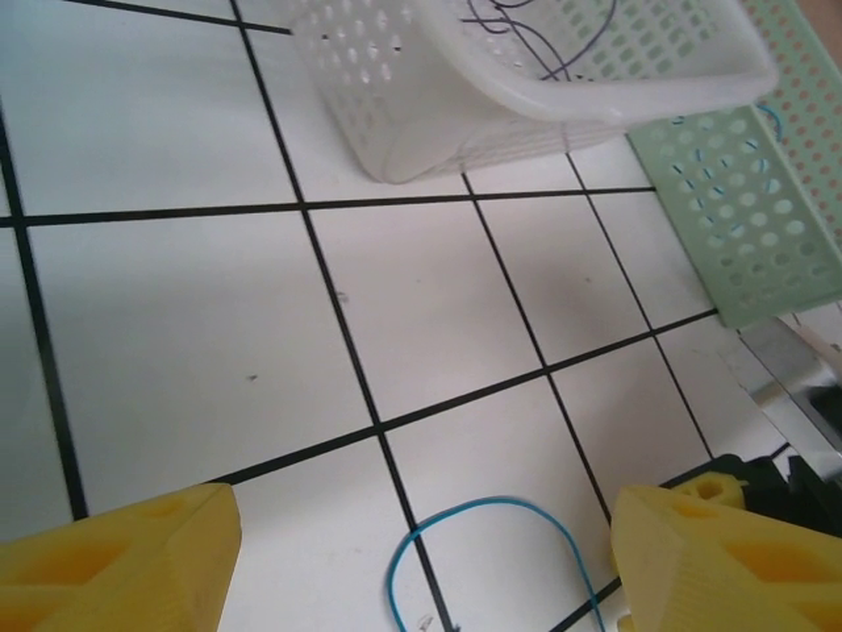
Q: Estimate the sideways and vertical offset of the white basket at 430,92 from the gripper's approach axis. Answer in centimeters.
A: Move 0.2 centimeters to the right and 6.3 centimeters up.
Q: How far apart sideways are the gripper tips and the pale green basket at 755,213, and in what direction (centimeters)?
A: Just about 21.2 centimeters to the right.
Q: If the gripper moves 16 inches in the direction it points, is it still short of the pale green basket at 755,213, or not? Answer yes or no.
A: No.
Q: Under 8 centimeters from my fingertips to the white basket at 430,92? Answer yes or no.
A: No.
